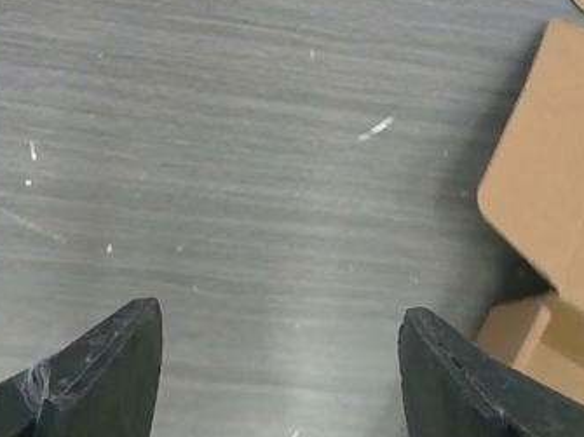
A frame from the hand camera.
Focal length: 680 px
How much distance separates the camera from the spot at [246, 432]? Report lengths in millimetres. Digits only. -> 350
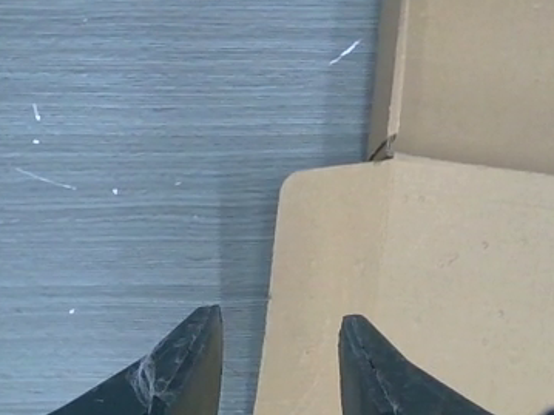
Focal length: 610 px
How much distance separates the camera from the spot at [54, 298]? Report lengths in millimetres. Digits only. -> 342
